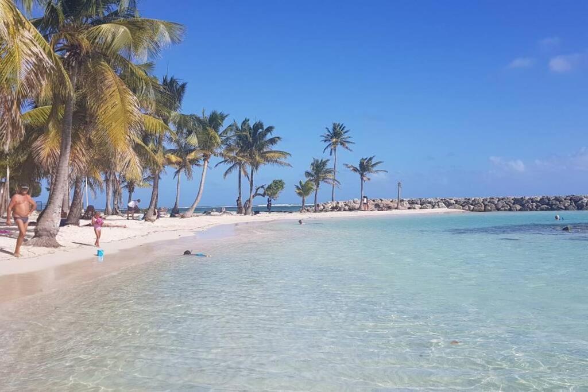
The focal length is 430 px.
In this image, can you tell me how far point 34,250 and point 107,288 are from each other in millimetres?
5406

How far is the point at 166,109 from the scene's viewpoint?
799 inches

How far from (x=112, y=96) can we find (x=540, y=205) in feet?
225

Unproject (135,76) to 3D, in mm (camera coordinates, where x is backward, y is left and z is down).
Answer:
(-14695, 5373, -4061)

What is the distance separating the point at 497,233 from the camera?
78.0 ft

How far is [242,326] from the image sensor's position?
591cm

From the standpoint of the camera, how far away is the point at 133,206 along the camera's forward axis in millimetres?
30969

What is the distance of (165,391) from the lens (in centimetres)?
379

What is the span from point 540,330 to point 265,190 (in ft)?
154

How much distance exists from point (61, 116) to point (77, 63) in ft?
11.4

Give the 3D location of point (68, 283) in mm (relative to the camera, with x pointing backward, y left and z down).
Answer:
(-8547, 4436, 1718)

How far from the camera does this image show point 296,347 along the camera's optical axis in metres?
5.05

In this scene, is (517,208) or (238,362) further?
(517,208)

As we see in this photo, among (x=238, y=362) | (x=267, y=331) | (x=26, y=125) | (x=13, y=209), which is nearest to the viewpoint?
(x=238, y=362)

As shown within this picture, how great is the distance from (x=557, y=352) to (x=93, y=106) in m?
13.7

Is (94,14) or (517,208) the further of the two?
(517,208)

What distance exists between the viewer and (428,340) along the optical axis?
17.7 ft

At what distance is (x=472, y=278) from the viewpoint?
9.91m

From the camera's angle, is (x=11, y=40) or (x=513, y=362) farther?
(x=11, y=40)

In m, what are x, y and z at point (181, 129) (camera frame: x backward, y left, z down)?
(-29.95, 7.78, -4.59)

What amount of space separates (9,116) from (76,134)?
8.16 m

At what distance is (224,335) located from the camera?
548cm

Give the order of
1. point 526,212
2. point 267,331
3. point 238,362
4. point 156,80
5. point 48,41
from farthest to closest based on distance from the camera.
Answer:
1. point 526,212
2. point 156,80
3. point 48,41
4. point 267,331
5. point 238,362
